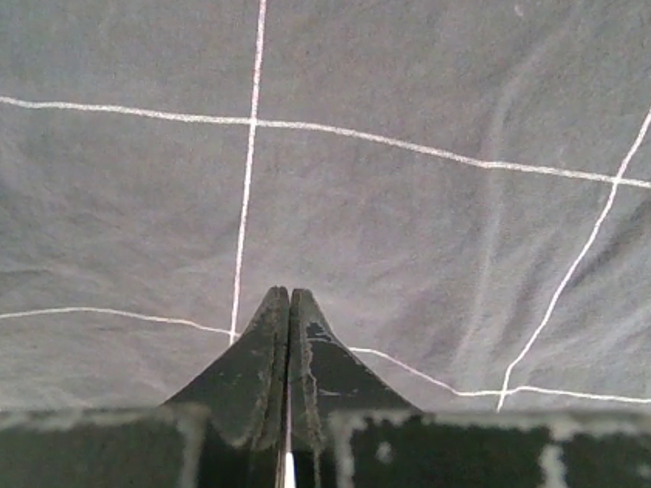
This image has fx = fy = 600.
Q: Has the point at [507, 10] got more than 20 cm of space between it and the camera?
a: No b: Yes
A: a
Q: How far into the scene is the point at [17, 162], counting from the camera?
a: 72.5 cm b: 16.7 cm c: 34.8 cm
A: b
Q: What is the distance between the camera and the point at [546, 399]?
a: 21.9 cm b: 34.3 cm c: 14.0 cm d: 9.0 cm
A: a
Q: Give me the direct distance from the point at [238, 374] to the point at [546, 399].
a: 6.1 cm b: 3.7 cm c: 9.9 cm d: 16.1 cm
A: d
